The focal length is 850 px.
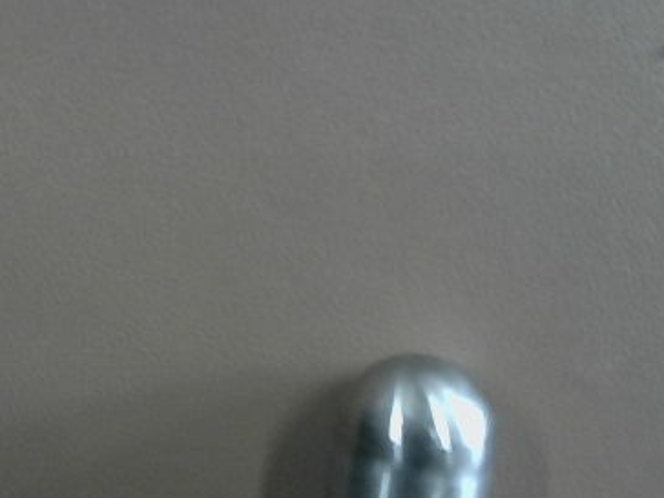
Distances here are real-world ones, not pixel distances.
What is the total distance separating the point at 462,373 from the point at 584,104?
4.7 cm

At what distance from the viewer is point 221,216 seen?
0.438 feet

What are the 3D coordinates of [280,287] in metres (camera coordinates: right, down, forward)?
(-0.008, 0.006, 0.136)

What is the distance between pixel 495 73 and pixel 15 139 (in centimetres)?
7.4

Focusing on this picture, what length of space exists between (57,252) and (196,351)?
0.027 meters

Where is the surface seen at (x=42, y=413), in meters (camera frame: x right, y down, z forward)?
(-0.048, 0.027, 0.140)

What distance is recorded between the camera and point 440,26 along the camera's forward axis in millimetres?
128

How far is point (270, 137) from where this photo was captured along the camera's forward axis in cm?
13.1

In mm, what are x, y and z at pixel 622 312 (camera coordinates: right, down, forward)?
(47, 10, 138)

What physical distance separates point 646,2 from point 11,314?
4.32 inches

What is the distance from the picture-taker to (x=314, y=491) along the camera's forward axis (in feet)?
0.473

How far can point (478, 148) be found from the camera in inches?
5.18

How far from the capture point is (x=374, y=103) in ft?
0.426

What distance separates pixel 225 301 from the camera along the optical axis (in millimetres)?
137

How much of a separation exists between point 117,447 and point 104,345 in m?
0.018

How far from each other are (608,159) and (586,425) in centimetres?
4.5

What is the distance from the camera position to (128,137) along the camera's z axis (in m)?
0.131

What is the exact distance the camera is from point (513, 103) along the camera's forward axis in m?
0.130
